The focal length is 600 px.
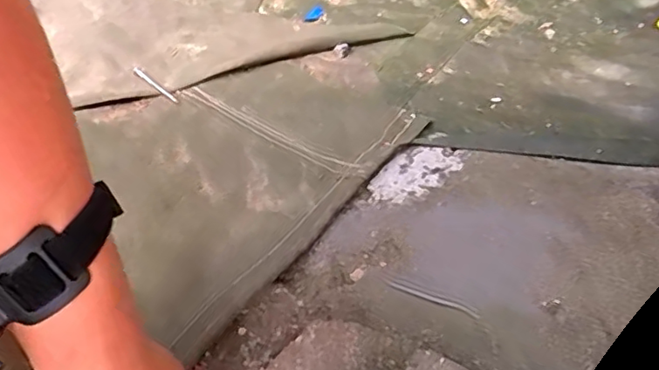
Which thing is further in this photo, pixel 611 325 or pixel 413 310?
pixel 413 310

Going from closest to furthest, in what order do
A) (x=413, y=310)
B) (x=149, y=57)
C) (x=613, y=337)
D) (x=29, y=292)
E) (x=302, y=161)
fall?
(x=29, y=292) → (x=613, y=337) → (x=413, y=310) → (x=302, y=161) → (x=149, y=57)

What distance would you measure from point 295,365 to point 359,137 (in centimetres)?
28.2

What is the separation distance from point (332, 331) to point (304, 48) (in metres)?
0.41

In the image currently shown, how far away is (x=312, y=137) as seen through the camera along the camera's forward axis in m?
0.66

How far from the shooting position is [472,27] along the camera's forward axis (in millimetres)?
782

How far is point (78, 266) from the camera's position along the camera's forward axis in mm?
268

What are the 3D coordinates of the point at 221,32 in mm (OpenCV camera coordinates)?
(-145, -204, 789)

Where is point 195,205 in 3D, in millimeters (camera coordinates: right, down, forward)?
(-133, 20, 596)

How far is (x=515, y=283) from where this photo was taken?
18.63 inches

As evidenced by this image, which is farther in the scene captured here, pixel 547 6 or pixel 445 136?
pixel 547 6

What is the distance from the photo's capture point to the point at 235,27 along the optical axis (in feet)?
2.60

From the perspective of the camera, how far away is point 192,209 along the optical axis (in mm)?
591

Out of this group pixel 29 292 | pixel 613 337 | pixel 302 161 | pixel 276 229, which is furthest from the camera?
pixel 302 161

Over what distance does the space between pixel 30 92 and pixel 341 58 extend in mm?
532

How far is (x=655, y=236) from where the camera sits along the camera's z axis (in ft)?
1.55

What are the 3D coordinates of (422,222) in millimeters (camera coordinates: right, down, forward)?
(84, 34, 542)

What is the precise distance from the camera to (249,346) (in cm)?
48.4

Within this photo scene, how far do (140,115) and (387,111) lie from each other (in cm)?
28.5

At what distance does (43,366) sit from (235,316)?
23.2 cm

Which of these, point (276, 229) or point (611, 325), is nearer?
point (611, 325)

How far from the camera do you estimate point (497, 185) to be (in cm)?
55.8

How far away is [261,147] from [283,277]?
17.4 cm
